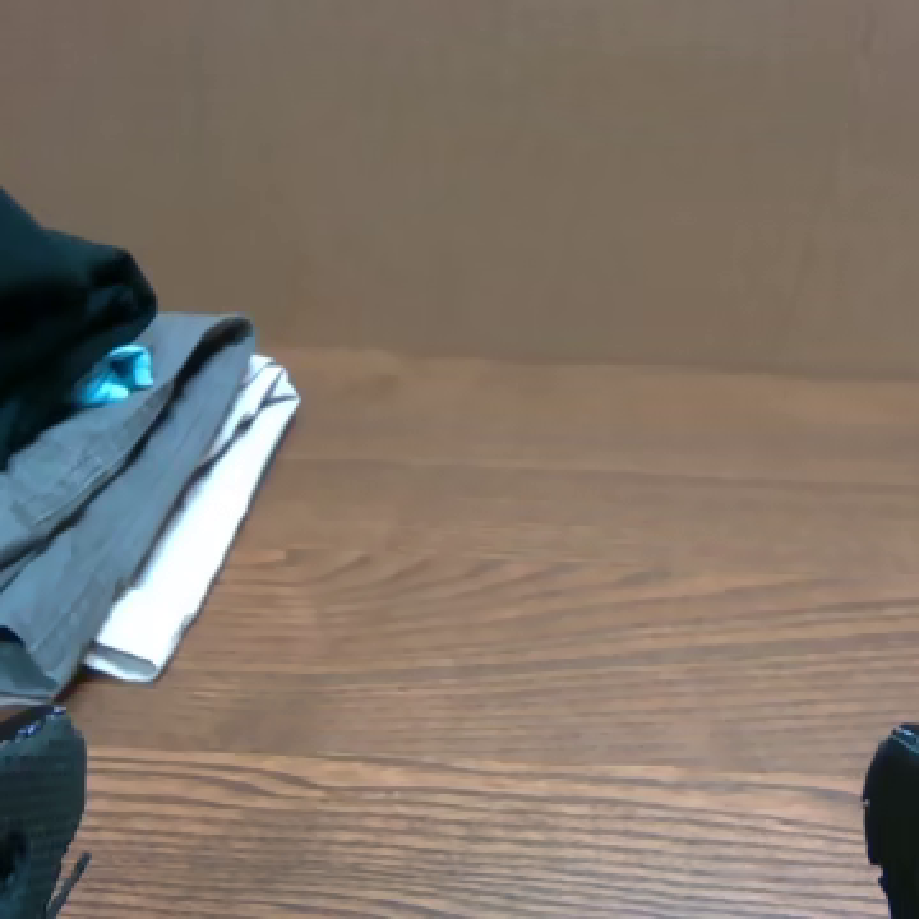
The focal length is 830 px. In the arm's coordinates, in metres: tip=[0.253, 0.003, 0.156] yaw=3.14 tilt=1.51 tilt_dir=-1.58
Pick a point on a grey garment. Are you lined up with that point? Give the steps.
Grey garment: pixel (1, 578)
Where the gripper would land, going straight down: below the image
Offset right in the image ≈ -0.166 m
Offset up in the image ≈ 0.169 m
Image right, in the arm's axes = (cos(yaw), sin(yaw)) = (cos(3.14), sin(3.14)) = (-1.000, 0.002)
Image up, in the arm's axes = (-sin(yaw), cos(yaw)) = (-0.002, -1.000)
Move = offset right × image right + offset up × image up = -0.166 × (-1.000, 0.002) + 0.169 × (-0.002, -1.000) = (0.166, -0.169) m
Goal = tip + move = (0.253, 0.003) + (0.166, -0.169) = (0.419, -0.166) m
Length of the move = √(0.166² + (-0.169)²) = 0.237 m
Lined up (within 0.02 m)? 0.237 ≥ 0.02, so no
